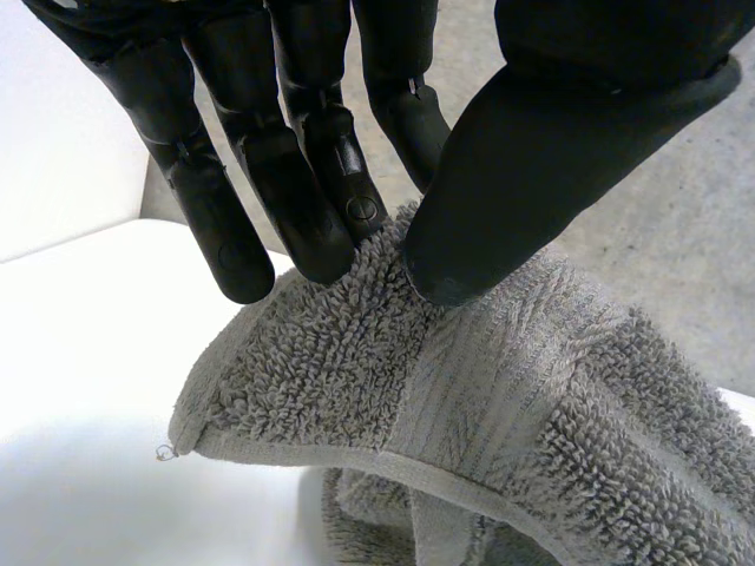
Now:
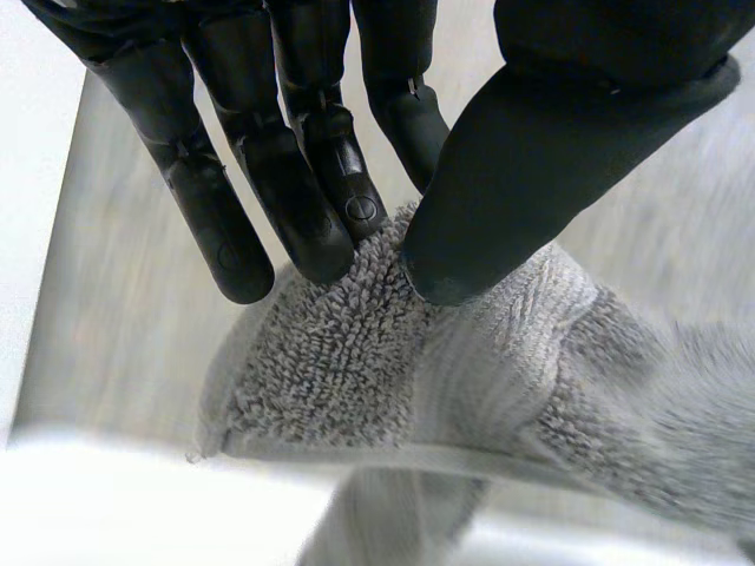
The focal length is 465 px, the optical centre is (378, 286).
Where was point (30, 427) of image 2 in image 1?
[151, 220]
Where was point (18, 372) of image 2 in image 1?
[141, 168]
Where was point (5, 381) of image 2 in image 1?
[134, 172]
